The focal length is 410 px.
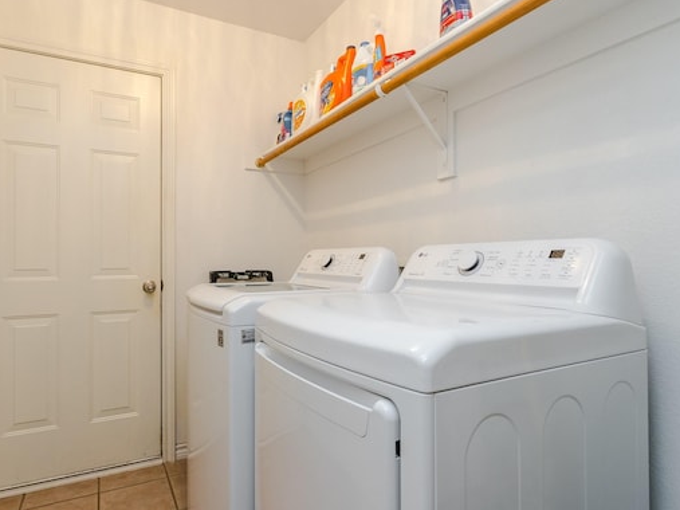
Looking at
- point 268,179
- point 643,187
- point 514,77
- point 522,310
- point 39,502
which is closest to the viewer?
point 522,310

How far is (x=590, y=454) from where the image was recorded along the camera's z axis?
2.57 ft

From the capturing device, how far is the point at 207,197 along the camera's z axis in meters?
2.33

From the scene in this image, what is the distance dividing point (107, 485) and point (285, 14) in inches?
104

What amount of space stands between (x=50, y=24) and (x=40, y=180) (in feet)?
2.54

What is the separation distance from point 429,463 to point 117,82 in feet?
7.71

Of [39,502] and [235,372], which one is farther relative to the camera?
[39,502]

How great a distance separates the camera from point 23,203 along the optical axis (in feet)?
6.19

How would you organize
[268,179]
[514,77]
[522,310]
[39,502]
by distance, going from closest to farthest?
[522,310], [514,77], [39,502], [268,179]

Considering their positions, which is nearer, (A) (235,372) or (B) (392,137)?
(A) (235,372)

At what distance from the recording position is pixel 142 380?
2134mm

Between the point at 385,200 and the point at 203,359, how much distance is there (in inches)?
41.4

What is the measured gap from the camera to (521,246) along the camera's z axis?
109 cm

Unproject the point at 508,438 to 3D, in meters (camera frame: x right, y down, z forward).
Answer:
(0.26, 0.28, 0.65)

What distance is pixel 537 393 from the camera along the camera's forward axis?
27.2 inches

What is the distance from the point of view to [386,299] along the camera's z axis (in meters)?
1.13

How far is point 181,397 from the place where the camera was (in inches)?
86.9

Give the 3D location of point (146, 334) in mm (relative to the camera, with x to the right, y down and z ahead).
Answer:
(-1047, 432, 2152)

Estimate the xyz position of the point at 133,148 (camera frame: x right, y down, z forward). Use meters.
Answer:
(-1.11, -0.57, 2.14)

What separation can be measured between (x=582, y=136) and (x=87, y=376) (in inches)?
91.1

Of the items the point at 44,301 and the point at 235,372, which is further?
the point at 44,301

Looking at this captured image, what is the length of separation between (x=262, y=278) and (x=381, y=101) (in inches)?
48.9

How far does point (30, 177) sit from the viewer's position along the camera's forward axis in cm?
190
